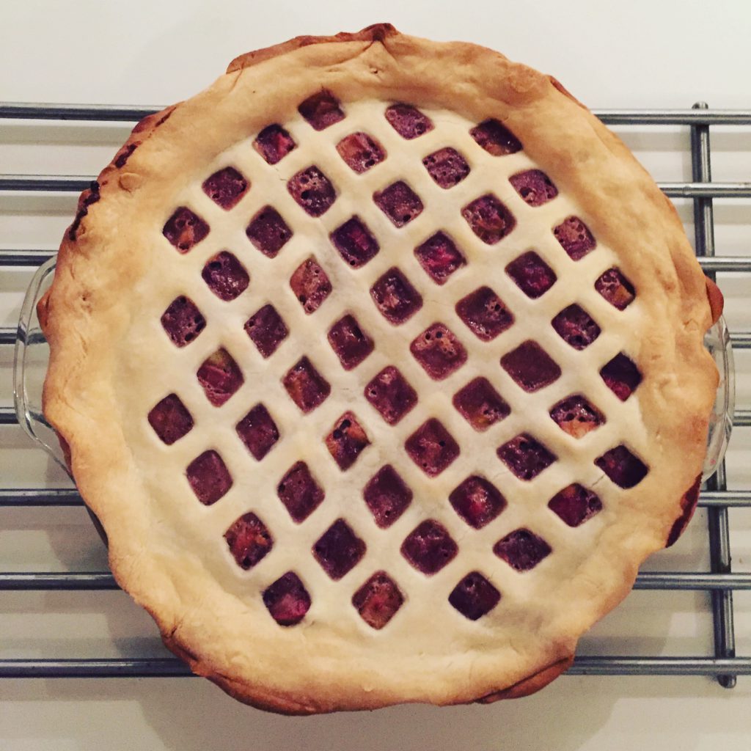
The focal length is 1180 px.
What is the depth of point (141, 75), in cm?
50.1
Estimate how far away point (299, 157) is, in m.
0.43
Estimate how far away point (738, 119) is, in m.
0.49
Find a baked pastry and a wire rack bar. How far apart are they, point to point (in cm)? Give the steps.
Baked pastry: pixel (381, 372), depth ≈ 43.0 cm
Wire rack bar: pixel (722, 476), depth ≈ 48.3 cm
Gap in the image plane ≈ 14.6 cm
Depth gap = 48.3 − 43.0 = 5.3 cm
Straight-line distance = √(gap in the image plane² + depth gap²) = √(14.6² + 5.3²) = 15.5 cm
